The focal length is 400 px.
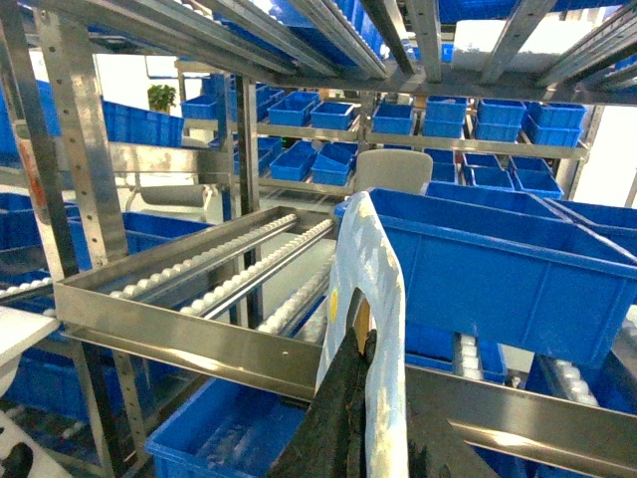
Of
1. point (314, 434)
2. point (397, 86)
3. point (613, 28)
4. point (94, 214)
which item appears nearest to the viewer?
point (314, 434)

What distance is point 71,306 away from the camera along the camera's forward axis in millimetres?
674

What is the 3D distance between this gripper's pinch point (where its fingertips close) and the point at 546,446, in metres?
0.55

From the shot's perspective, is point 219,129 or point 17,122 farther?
point 219,129

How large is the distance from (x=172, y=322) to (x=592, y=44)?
2.855 ft

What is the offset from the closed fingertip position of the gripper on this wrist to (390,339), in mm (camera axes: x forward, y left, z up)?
(-23, -4, 4)

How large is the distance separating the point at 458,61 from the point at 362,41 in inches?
12.24

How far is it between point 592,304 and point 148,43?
3.065 feet

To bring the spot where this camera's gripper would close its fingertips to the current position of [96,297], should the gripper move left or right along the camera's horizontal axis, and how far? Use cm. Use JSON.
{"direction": "left", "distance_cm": 38.7}

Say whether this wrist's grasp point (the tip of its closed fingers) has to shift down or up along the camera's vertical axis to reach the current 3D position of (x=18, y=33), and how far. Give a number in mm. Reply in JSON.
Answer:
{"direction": "up", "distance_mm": 369}

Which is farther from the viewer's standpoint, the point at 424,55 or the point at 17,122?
the point at 424,55

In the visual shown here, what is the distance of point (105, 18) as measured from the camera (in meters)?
0.65

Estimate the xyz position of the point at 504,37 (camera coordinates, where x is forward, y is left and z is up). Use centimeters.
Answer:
(70.6, -32.4, 37.6)

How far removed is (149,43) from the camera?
2.628 feet

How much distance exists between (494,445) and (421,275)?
25.8 cm

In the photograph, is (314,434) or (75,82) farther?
(75,82)

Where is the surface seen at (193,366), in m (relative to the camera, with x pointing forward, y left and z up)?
(0.637, 0.210, -0.195)

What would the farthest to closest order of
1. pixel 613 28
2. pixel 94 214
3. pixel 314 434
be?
pixel 94 214 > pixel 613 28 > pixel 314 434

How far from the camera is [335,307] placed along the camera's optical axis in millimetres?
126

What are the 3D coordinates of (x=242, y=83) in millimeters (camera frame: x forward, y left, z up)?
(1169, 241, 484)

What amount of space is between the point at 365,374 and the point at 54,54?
777 millimetres

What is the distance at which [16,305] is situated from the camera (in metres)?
1.18

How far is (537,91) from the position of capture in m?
1.15

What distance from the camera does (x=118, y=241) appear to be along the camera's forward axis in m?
0.80

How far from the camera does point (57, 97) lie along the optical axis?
657 millimetres

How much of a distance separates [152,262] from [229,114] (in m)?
0.62

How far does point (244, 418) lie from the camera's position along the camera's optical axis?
1.22 metres
